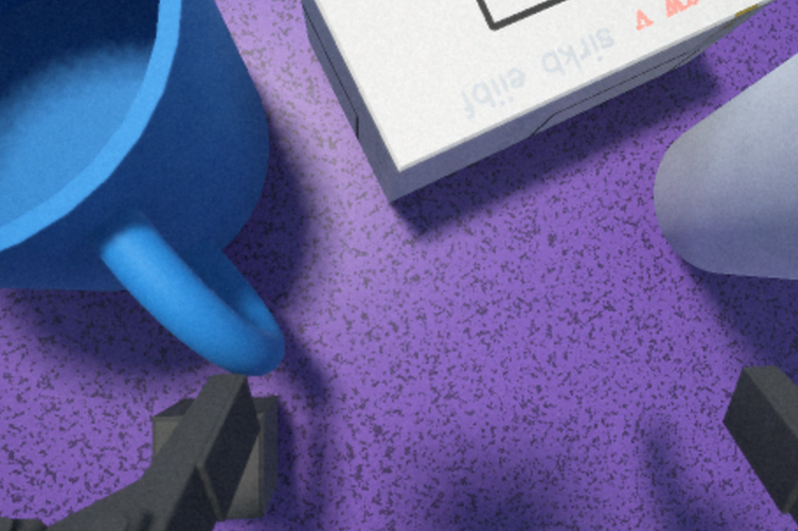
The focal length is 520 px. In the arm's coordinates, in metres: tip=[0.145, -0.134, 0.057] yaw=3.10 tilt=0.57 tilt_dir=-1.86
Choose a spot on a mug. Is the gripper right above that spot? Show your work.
Mug: at (43, 88)
Going straight down, the gripper lands at: (440, 360)
Gap right in the image ≈ -0.110 m
Gap up in the image ≈ 0.078 m
Image right, in the arm's axes = (cos(yaw), sin(yaw)) = (cos(3.10), sin(3.10)) = (-0.999, 0.042)
Image up, in the arm's axes = (-sin(yaw), cos(yaw)) = (-0.042, -0.999)
Move = gap right · image right + gap up · image up = -0.110 · (-0.999, 0.042) + 0.078 · (-0.042, -0.999) = (0.107, -0.083) m
Target = tip + move = (0.145, -0.134) + (0.107, -0.083) = (0.252, -0.217) m
Length of the move = √(0.107² + (-0.083)²) = 0.135 m
Lined up (within 0.02 m)? 0.135 ≥ 0.02, so no
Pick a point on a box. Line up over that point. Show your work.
Box: at (522, 7)
Going straight down, the gripper lands at: (440, 360)
Gap right in the image ≈ 0.015 m
Gap up in the image ≈ 0.091 m
Image right, in the arm's axes = (cos(yaw), sin(yaw)) = (cos(3.10), sin(3.10)) = (-0.999, 0.042)
Image up, in the arm's axes = (-sin(yaw), cos(yaw)) = (-0.042, -0.999)
Move = gap right · image right + gap up · image up = 0.015 · (-0.999, 0.042) + 0.091 · (-0.042, -0.999) = (-0.019, -0.090) m
Target = tip + move = (0.145, -0.134) + (-0.019, -0.090) = (0.126, -0.224) m
Length of the move = √((-0.019)² + (-0.090)²) = 0.092 m
Already lined up (within 0.02 m)? 0.092 ≥ 0.02, so no
